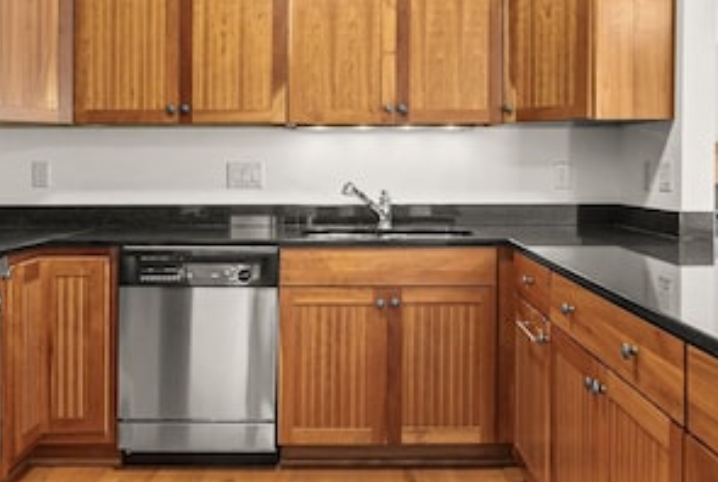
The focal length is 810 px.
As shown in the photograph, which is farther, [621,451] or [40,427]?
[40,427]

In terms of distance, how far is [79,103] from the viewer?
334 centimetres

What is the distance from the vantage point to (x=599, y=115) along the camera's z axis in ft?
10.1

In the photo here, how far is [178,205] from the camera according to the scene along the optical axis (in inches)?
145

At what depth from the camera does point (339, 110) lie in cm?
339

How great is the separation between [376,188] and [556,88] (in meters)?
0.94

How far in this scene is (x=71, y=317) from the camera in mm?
3107

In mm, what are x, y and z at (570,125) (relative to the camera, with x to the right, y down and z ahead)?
(948, -529, 3701)

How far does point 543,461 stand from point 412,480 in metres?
0.69

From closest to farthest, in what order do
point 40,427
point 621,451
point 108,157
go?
point 621,451 < point 40,427 < point 108,157

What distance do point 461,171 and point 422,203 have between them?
23cm

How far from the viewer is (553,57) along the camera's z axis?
3213 mm

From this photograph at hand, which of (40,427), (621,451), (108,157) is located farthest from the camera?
(108,157)

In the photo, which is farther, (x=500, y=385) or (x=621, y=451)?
(x=500, y=385)

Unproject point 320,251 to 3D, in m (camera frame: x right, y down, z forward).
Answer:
(-0.16, 0.04, 3.16)

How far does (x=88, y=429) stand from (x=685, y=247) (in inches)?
89.3

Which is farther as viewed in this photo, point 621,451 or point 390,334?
point 390,334

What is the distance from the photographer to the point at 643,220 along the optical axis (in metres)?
3.41

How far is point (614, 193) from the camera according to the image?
3731 mm

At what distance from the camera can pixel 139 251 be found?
312 cm

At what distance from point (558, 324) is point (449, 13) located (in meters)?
1.54

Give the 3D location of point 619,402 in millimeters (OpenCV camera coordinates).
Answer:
(563, 347, 1855)

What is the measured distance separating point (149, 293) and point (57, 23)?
120 cm
